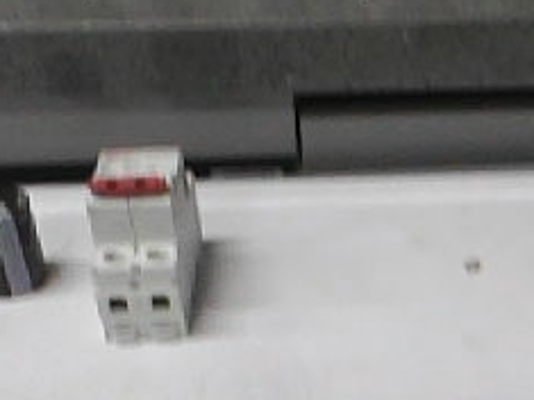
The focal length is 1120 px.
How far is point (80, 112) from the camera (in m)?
0.575
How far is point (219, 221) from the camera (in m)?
0.568
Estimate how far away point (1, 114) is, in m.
0.572
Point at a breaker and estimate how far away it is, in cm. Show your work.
Position in the image: (144, 198)
Edges: (145, 148), (145, 339)
Span in the image = 339 - 148 = 191 px
Physical span ≈ 8.3 cm
Distance = focal length * physical span / span in the image = 1120 * 8.3 / 191 = 48.7 cm
